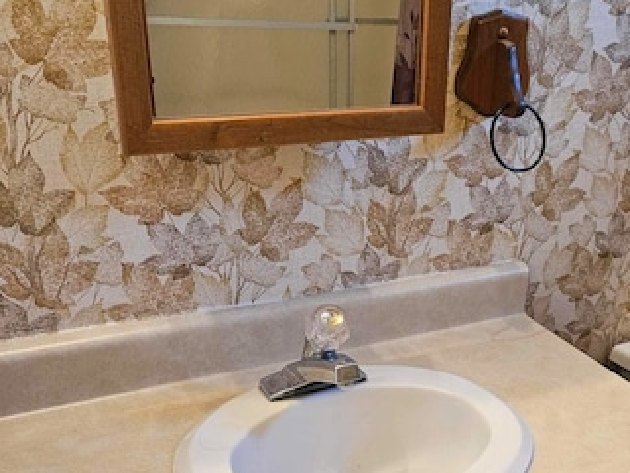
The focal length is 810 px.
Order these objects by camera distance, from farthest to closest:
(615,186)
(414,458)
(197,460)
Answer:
(615,186), (414,458), (197,460)

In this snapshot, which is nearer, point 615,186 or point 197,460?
point 197,460

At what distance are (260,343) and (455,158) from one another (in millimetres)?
424

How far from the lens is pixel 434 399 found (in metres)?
1.16

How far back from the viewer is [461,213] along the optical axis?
1332 millimetres

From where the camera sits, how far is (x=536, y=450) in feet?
3.34

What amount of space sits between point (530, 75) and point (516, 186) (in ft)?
0.59

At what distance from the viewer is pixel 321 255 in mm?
1266

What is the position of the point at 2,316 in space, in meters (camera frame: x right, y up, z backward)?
(-0.41, -0.11, -1.13)

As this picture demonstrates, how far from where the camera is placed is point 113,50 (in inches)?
40.0

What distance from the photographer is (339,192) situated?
4.07 feet

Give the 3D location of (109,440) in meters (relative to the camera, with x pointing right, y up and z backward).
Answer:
(-0.26, -0.27, -1.07)

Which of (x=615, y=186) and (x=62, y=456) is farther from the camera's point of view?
(x=615, y=186)

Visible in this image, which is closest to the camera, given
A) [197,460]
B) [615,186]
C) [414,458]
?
[197,460]

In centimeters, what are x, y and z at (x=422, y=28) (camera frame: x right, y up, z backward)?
(15, 28, -114)

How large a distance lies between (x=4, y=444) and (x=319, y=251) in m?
0.51

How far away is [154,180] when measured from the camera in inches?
45.0

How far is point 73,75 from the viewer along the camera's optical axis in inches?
41.9

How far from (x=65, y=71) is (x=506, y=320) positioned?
2.61 ft

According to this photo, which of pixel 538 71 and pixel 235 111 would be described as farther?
pixel 538 71

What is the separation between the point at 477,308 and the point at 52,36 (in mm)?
761

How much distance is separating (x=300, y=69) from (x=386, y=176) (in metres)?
0.24

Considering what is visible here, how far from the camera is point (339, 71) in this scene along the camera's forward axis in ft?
3.69
